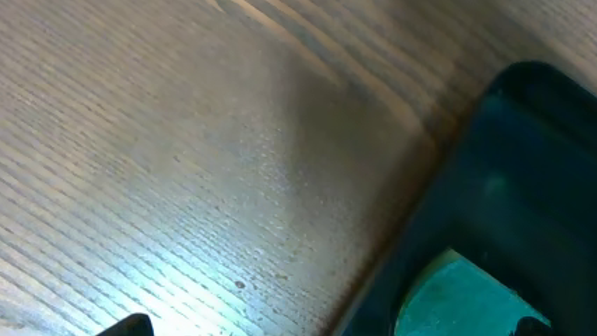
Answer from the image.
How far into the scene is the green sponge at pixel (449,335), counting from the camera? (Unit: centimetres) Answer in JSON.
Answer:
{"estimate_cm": 21.6}
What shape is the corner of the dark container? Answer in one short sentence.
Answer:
The corner of the dark container is rounded.
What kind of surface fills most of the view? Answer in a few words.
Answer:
A brown wooden surface
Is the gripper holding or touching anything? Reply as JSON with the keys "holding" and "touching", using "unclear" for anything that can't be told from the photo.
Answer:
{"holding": "nothing", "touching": "unclear"}
